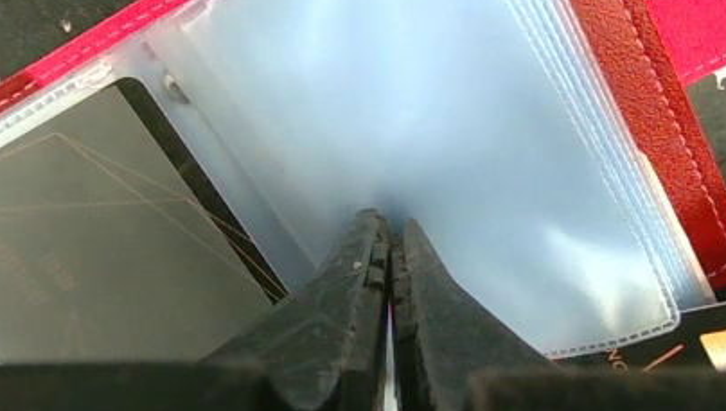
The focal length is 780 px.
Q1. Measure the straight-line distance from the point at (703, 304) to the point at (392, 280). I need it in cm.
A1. ~6.7 cm

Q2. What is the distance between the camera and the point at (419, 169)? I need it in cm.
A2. ~14.1 cm

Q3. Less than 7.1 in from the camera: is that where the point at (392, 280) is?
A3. Yep

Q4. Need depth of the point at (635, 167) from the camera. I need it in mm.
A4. ~134 mm

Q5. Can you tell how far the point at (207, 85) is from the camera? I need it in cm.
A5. ~13.8 cm

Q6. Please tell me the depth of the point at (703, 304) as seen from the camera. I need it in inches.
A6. ~5.6 in

